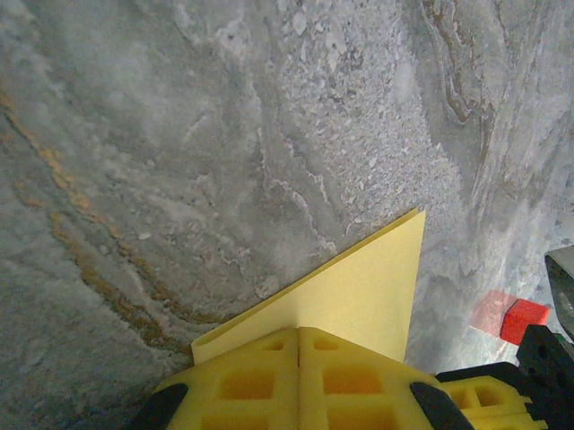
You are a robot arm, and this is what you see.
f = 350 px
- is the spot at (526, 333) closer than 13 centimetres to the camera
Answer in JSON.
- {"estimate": false}
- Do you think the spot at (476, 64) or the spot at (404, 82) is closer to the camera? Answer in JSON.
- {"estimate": "spot at (404, 82)"}
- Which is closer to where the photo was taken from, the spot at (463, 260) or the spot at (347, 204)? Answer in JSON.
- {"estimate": "spot at (347, 204)"}
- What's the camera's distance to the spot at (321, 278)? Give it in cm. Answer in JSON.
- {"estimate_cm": 9.7}
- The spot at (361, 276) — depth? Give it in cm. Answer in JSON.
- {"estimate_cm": 11.4}
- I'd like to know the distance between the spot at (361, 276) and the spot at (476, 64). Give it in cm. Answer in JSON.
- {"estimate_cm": 10.4}
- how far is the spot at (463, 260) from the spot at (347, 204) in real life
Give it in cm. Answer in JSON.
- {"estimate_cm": 13.1}
